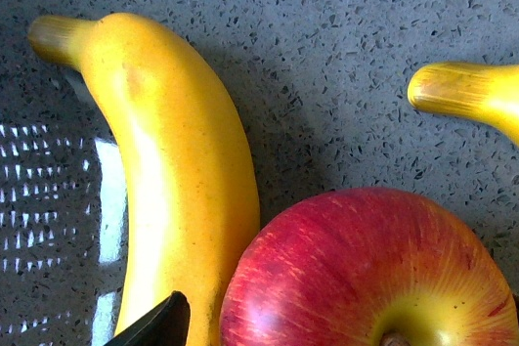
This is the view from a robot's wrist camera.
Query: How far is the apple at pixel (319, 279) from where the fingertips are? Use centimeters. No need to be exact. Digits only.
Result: 3
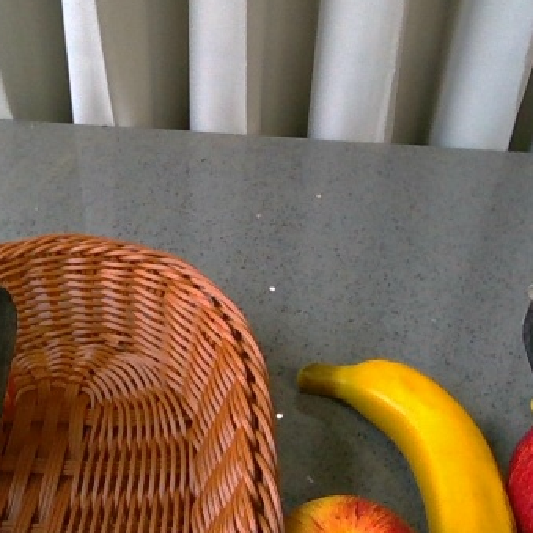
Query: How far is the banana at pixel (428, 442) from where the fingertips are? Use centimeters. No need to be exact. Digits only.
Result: 28
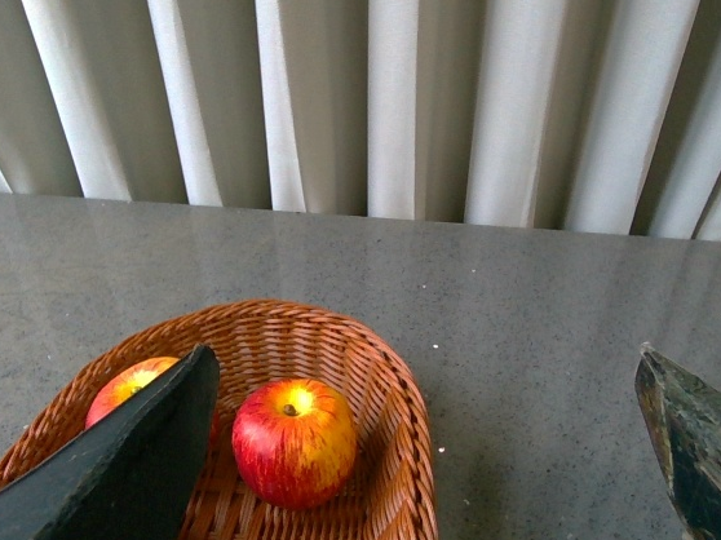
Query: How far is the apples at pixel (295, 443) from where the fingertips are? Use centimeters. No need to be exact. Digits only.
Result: 21
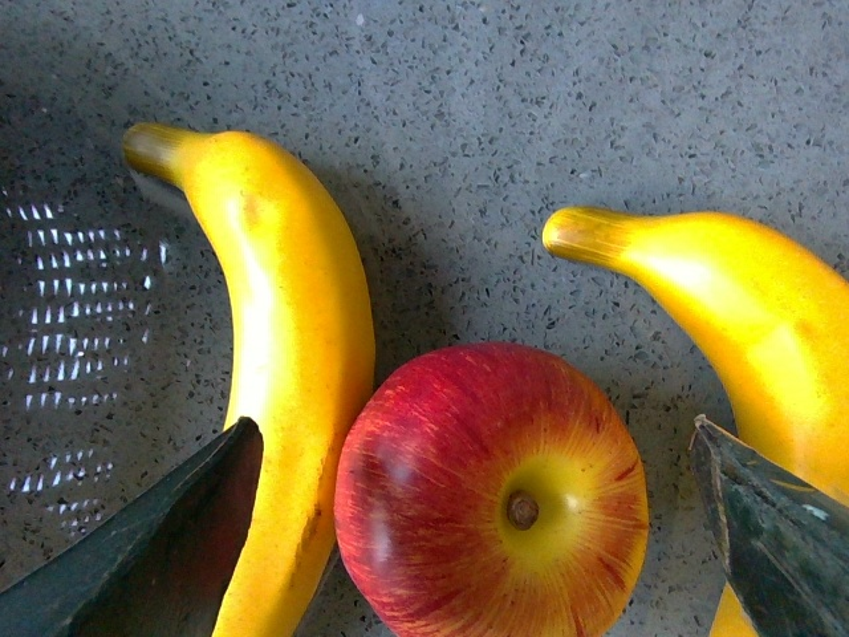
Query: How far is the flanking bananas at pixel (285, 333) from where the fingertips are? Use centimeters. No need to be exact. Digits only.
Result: 6
